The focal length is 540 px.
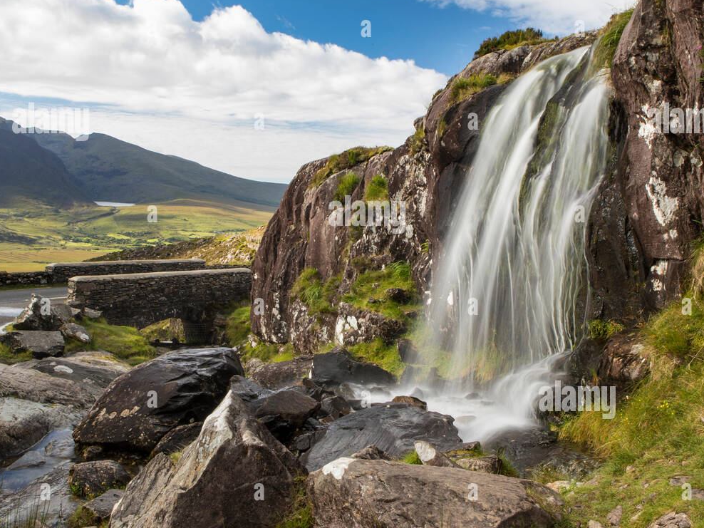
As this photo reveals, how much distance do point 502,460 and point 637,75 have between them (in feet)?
23.5

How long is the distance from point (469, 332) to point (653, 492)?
7295 millimetres

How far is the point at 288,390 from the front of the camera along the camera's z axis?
1034 cm

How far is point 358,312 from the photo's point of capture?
16.2 m

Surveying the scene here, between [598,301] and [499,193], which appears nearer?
[598,301]

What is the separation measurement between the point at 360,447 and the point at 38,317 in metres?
18.4

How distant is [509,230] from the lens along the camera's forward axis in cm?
1203

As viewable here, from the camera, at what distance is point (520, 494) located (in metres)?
5.05

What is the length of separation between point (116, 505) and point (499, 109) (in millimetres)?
12319

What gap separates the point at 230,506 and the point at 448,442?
385 centimetres

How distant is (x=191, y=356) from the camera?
40.0 ft

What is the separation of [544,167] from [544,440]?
239 inches

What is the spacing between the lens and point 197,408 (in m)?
10.8

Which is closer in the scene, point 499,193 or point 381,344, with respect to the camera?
point 499,193

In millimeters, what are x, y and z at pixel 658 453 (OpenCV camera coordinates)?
(3624, 2239, 6298)

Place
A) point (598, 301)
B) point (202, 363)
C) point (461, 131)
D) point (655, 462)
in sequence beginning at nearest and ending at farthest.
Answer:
point (655, 462) < point (598, 301) < point (202, 363) < point (461, 131)

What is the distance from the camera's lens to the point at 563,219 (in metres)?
10.7

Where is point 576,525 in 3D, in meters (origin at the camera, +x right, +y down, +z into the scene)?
(2.11, 2.44, 5.02)

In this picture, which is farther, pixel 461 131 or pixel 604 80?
pixel 461 131

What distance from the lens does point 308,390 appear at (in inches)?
471

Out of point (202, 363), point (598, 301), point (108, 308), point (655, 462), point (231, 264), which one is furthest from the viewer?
point (231, 264)

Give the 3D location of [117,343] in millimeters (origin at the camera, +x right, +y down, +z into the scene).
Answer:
(-11148, 3755, 26005)

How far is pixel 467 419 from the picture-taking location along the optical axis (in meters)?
10.1
